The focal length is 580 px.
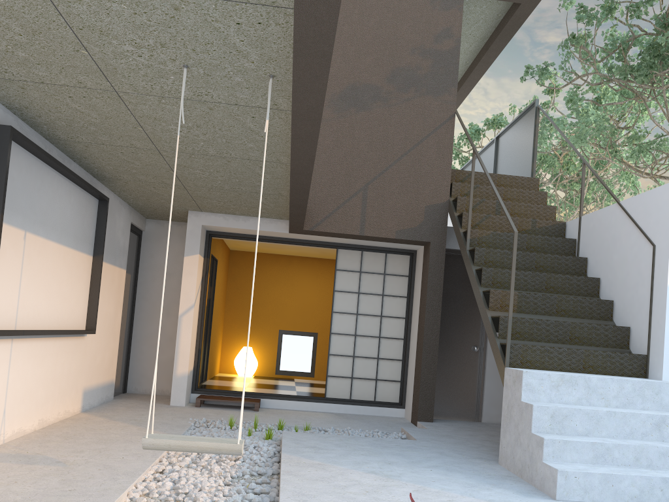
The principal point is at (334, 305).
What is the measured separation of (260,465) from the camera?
406cm

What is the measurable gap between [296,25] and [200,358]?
5719 mm

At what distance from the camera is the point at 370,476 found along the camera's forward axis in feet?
11.9

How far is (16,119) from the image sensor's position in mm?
3766

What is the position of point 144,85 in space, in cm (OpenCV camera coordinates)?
(-102, -118, 311)

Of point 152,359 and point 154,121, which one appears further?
point 152,359

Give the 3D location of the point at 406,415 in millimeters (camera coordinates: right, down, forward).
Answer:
(855, 1312, 6890)

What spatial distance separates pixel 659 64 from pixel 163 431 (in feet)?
22.4

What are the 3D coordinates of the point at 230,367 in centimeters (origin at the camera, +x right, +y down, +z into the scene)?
(-173, 103, 958)

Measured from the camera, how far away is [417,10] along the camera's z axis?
6.49 meters

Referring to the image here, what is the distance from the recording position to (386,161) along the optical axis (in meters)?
6.39

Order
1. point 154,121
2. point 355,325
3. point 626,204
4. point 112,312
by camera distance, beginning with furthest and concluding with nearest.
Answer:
point 355,325 > point 112,312 > point 626,204 > point 154,121

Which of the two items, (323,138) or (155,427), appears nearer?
(155,427)

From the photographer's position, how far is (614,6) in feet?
22.0

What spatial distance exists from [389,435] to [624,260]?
264cm

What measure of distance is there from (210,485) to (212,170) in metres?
2.53

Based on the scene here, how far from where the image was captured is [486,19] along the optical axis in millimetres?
7646

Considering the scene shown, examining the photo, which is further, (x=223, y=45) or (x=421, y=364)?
(x=421, y=364)

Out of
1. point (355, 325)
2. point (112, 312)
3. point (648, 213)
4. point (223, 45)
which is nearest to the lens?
point (223, 45)

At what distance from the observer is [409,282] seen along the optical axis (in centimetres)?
712

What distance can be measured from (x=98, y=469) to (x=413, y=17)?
18.6 ft

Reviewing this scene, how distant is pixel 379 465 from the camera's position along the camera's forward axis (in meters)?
3.98

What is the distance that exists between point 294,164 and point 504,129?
5255 mm
